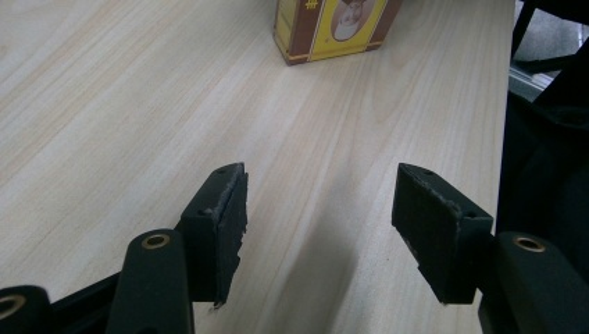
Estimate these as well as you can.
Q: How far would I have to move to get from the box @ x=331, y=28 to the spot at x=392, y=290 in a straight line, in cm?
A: 12.3 centimeters.
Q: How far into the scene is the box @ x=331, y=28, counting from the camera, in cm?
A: 14.9 centimeters.
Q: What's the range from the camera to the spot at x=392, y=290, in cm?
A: 12.0 centimeters.
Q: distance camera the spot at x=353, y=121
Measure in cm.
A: 15.3 centimeters.
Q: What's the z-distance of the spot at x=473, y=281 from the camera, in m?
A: 0.068 meters.
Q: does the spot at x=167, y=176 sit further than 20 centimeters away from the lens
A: No.
